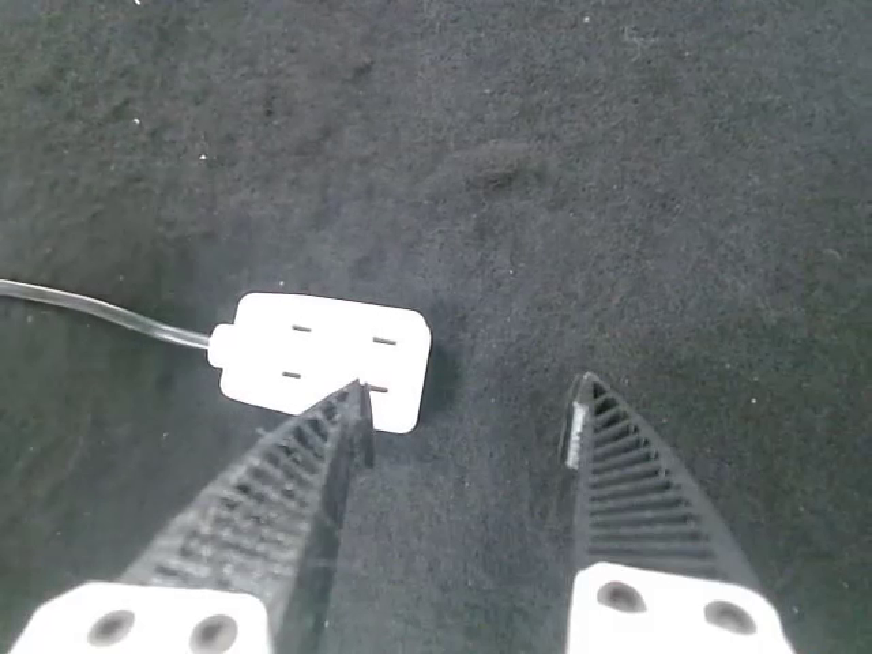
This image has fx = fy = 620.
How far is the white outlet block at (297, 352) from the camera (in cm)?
16.5
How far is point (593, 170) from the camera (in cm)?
17.2
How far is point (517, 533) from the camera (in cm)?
15.6
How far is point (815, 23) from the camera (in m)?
0.173
